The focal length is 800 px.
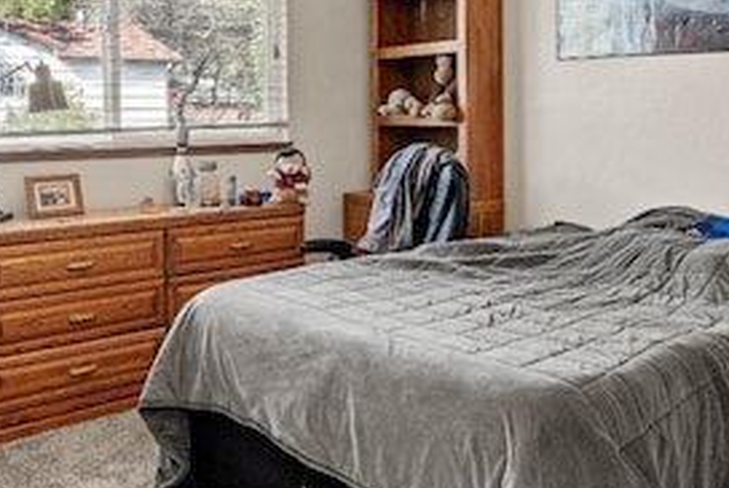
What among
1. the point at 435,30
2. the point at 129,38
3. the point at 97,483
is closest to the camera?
the point at 97,483

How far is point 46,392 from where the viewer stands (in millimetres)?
3395

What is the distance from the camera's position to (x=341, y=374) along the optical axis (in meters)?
2.09

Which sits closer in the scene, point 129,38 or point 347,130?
point 129,38

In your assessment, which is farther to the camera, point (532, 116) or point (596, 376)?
point (532, 116)

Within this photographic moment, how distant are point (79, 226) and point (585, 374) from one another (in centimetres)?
233

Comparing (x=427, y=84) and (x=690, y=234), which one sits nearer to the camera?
(x=690, y=234)

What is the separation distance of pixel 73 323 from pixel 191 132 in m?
1.22

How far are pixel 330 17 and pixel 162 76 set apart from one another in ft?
3.65

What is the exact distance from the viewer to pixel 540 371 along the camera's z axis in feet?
6.11

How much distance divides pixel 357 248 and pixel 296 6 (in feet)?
4.80

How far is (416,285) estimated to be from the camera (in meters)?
2.72

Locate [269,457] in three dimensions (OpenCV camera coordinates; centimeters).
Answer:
(-27, 60, 240)

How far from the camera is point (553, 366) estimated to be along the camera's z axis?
191 cm

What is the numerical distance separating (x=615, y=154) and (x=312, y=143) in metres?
1.72

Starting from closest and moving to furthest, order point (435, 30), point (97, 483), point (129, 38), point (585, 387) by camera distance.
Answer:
1. point (585, 387)
2. point (97, 483)
3. point (129, 38)
4. point (435, 30)

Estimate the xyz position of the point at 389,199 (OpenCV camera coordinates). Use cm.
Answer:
(12, -21, 362)

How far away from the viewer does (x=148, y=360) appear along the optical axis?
12.0 feet

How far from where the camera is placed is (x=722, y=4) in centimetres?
319

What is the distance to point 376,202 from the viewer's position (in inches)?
146

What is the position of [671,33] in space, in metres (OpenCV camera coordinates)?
(1.35, -0.93, 3.41)

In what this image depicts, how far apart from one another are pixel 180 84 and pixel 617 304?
2.57 m

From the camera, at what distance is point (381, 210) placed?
365 centimetres
